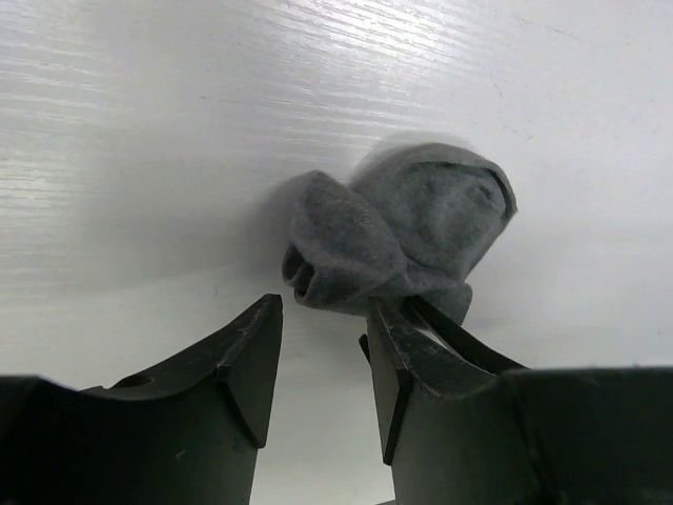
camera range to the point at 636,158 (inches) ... 9
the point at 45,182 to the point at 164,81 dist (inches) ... 2
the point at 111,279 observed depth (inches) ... 6
